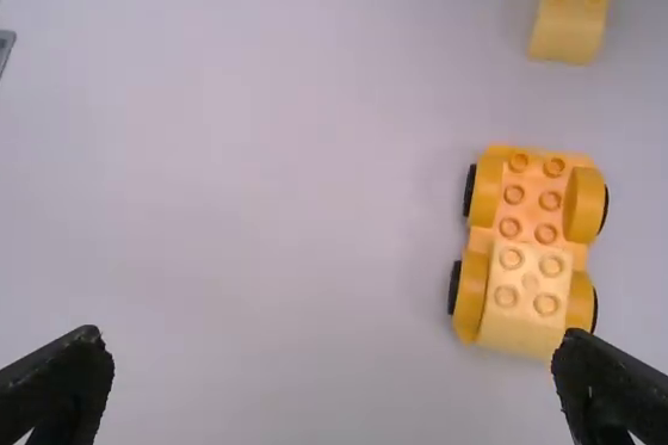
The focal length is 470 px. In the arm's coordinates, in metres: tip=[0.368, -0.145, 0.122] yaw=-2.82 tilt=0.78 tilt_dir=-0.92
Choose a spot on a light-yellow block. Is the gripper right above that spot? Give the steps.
Light-yellow block: at (529, 295)
Spot straight below the gripper: (419, 331)
Offset right in the image ≈ 0.050 m
Offset up in the image ≈ 0.015 m
Image right, in the arm's axes = (cos(yaw), sin(yaw)) = (cos(-2.82), sin(-2.82)) = (-0.949, -0.316)
Image up, in the arm's axes = (-sin(yaw), cos(yaw)) = (0.316, -0.949)
Move = offset right × image right + offset up × image up = 0.050 × (-0.949, -0.316) + 0.015 × (0.316, -0.949) = (-0.043, -0.030) m
Goal = tip + move = (0.368, -0.145) + (-0.043, -0.030) = (0.325, -0.175) m
Length of the move = √((-0.043)² + (-0.030)²) = 0.052 m
Lined up (within 0.02 m)? 0.052 ≥ 0.02, so no
